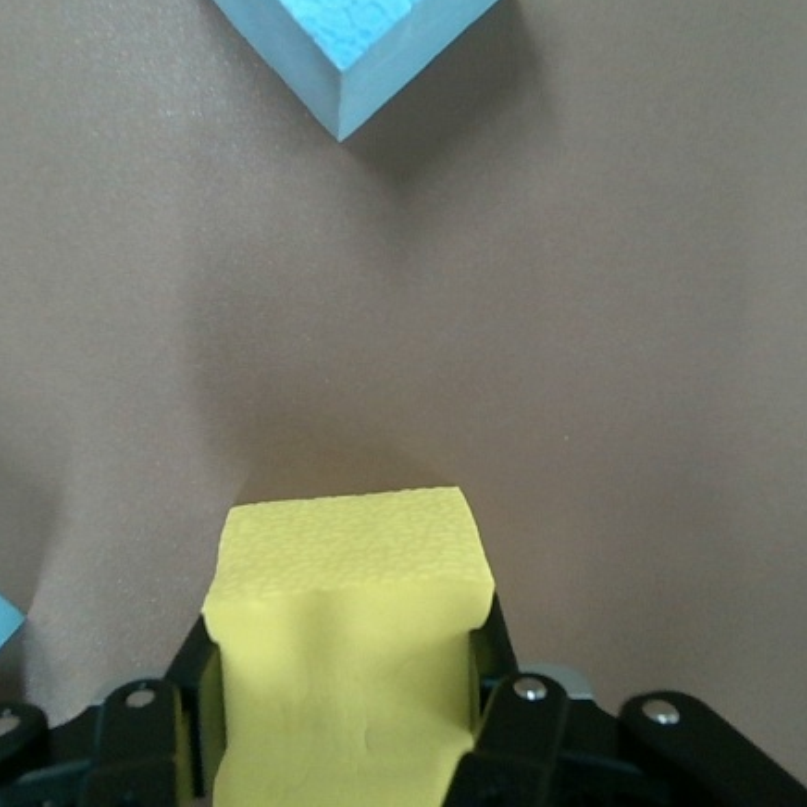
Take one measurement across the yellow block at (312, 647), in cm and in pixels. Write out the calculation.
True size ~ 4.5 cm
Edge pixels: (221, 647), (467, 647)
Size in pixels = 467 - 221 = 246 px
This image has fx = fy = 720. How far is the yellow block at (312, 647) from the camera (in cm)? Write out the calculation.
Distance from the camera = focal length * true size / size in pixels = 720 * 4.5 / 246 = 13.2 cm
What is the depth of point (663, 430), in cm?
19.5
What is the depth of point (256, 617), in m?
0.128
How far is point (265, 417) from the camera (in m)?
0.186
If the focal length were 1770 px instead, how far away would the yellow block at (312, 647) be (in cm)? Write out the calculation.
Distance from the camera = focal length * true size / size in pixels = 1770 * 4.5 / 246 = 32.4 cm
